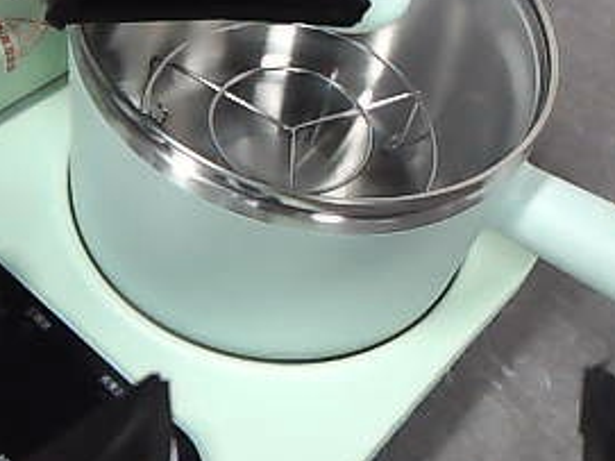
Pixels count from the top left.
> From the camera's point of view, is the spot at pixel (241, 148) more than 20 cm away? Reply YES or NO.
YES
> From where the camera is, is the spot at pixel (502, 173) the more distant one compared to the spot at pixel (21, 23)? Reply YES or NO.
NO
> Please compare the spot at pixel (155, 400) and the spot at pixel (91, 309) and say which is nearer to the camera.
spot at pixel (155, 400)
